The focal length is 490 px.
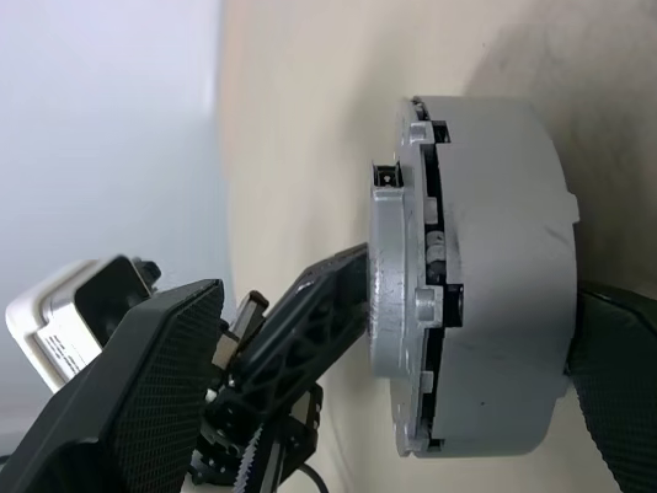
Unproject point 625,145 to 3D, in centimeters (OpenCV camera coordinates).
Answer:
(6.7, -2.3, 10.7)

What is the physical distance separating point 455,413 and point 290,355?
0.078 m

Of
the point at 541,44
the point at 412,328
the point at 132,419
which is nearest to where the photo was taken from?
the point at 132,419

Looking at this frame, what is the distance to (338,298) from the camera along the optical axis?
0.156 meters

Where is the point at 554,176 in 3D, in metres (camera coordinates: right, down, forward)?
(0.041, -0.013, 0.087)

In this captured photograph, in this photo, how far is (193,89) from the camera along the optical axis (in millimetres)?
716

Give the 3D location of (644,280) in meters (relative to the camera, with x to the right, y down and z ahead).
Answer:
(0.068, 0.007, 0.104)

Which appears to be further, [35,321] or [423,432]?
[35,321]

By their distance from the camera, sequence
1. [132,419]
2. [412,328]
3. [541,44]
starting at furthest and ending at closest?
[541,44]
[412,328]
[132,419]

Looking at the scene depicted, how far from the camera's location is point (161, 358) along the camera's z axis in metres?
0.070

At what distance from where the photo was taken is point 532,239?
0.083 metres

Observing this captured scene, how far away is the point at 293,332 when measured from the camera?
159mm

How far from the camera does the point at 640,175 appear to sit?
0.341 ft

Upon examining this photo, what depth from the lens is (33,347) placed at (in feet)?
0.516

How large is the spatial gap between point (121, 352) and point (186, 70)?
704 millimetres

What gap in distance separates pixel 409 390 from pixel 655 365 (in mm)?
42

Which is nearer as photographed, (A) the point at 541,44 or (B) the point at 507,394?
(B) the point at 507,394

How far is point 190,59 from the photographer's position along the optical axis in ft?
2.240

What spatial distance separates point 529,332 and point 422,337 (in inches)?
0.72

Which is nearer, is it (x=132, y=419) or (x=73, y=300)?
(x=132, y=419)

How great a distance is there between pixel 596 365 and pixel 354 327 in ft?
0.294

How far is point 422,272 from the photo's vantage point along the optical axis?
0.085m
